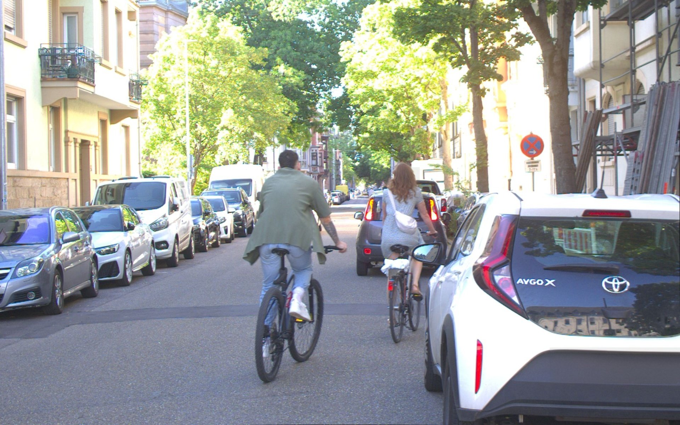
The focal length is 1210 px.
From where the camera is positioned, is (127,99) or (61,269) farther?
(127,99)

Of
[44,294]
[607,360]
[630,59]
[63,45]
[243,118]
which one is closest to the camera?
[607,360]

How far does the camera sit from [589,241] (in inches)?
250

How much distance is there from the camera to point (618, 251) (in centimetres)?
632

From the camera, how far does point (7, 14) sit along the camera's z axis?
28759 mm

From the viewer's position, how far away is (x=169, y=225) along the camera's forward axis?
1015 inches

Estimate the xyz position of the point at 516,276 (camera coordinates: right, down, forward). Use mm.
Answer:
(943, 356, 6411)

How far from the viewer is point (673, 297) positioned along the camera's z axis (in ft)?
20.2

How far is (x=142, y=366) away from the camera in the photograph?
10779 mm

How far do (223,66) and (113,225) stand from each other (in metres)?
46.5

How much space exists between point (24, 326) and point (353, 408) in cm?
718

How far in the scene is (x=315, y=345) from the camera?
10.7m

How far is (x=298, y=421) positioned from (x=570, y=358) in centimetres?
241

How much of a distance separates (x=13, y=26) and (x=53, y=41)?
444 centimetres

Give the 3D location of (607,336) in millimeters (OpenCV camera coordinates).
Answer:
(1379, 653, 6211)

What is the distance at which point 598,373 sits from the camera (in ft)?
20.2

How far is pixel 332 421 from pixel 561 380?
7.30 ft

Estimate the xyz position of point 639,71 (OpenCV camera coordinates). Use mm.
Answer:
(7166, -3219, 28807)

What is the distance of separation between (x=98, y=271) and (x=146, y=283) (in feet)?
10.1

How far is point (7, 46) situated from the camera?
28690mm

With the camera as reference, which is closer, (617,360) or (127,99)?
(617,360)

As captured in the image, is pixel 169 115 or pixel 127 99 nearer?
pixel 127 99

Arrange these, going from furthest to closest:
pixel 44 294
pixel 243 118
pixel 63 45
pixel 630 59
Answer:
pixel 243 118 > pixel 63 45 > pixel 630 59 > pixel 44 294
